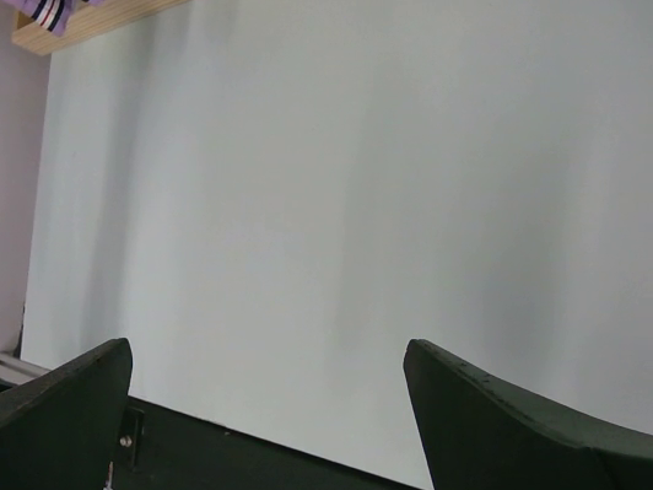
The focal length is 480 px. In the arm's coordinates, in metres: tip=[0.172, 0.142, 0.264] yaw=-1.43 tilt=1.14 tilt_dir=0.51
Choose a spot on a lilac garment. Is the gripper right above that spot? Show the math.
Lilac garment: at (48, 17)
Where the gripper would land: (485, 351)
Gap right in the picture ≈ -0.310 m
Gap up in the picture ≈ 0.302 m
Picture right, in the arm's axes = (cos(yaw), sin(yaw)) = (cos(-1.43), sin(-1.43)) = (0.140, -0.990)
Picture up, in the arm's axes = (-sin(yaw), cos(yaw)) = (0.990, 0.140)
Move = gap right * picture right + gap up * picture up = -0.310 * (0.140, -0.990) + 0.302 * (0.990, 0.140) = (0.256, 0.349) m
Goal = tip + move = (0.172, 0.142) + (0.256, 0.349) = (0.428, 0.491) m
Length of the move = sqrt(0.256^2 + 0.349^2) = 0.433 m
Lined up (within 0.02 m)? 0.433 >= 0.02, so no
